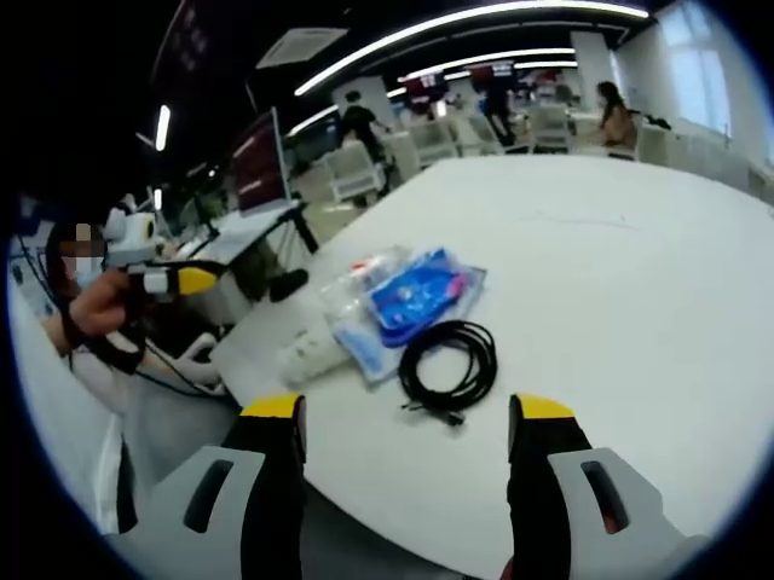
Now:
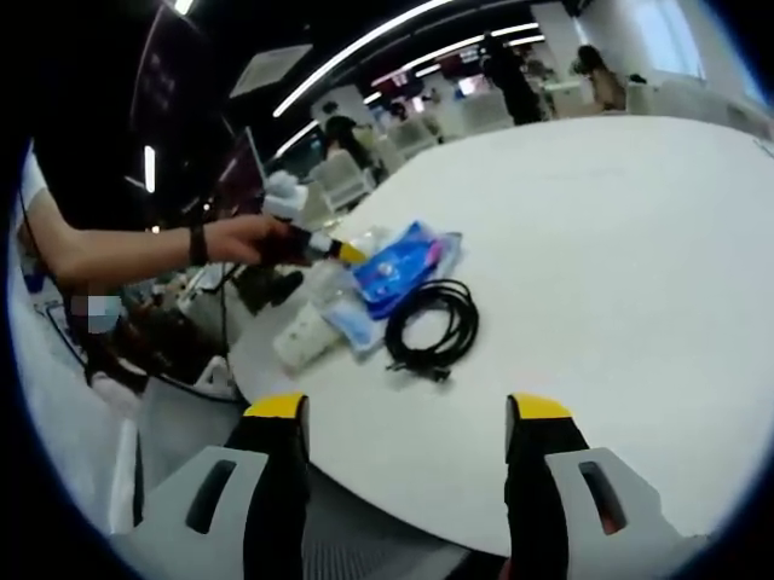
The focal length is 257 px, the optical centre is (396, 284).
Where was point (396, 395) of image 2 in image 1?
[407, 432]
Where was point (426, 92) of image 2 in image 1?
[449, 96]
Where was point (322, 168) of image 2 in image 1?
[334, 155]
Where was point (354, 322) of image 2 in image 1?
[366, 345]
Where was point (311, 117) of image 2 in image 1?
[331, 102]
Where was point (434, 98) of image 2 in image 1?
[457, 104]
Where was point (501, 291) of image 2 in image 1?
[519, 341]
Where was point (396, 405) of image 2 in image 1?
[406, 442]
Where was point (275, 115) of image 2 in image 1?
[296, 93]
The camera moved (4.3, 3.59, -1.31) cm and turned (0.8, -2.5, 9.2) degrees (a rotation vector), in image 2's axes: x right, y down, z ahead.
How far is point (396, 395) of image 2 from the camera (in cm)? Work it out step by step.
Same point in image 1: (407, 432)
Lens distortion: too large to triangulate
Depth ≈ 23.0 cm
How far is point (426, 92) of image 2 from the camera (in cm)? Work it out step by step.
Same point in image 1: (449, 96)
Lens distortion: too large to triangulate
Depth ≈ 287.0 cm
